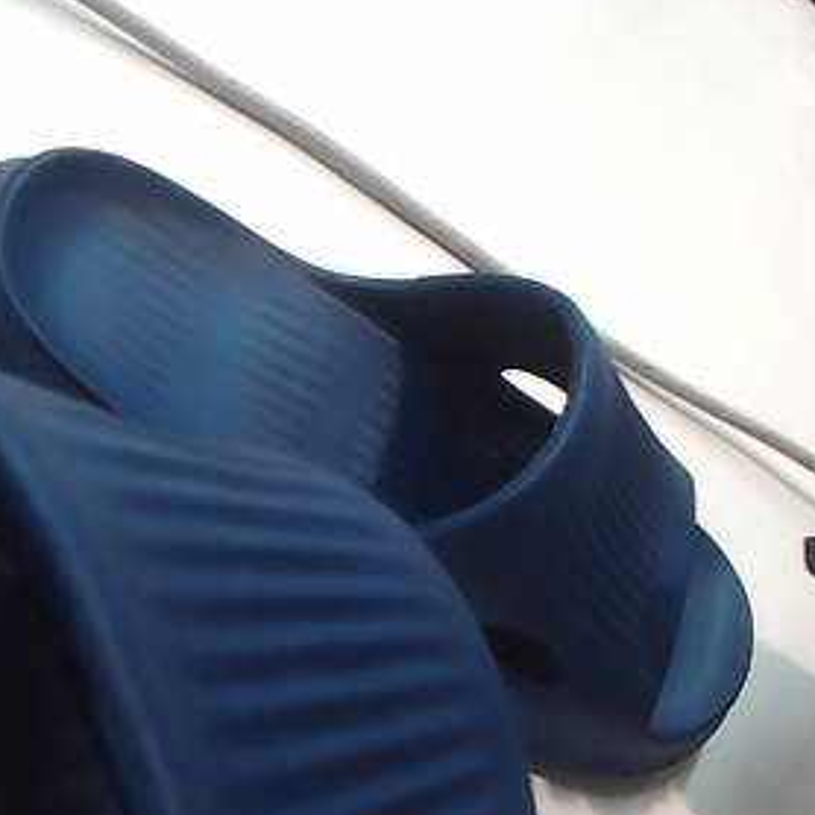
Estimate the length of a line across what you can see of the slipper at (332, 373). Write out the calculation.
Actual span ≈ 26.9 cm
Opposite edges: (36, 159), (746, 672)
Span in pixels = √((746 − 36)² + (672 − 159)²) = 876 px
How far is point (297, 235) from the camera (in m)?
0.447
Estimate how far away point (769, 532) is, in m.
0.536
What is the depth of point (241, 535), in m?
0.126
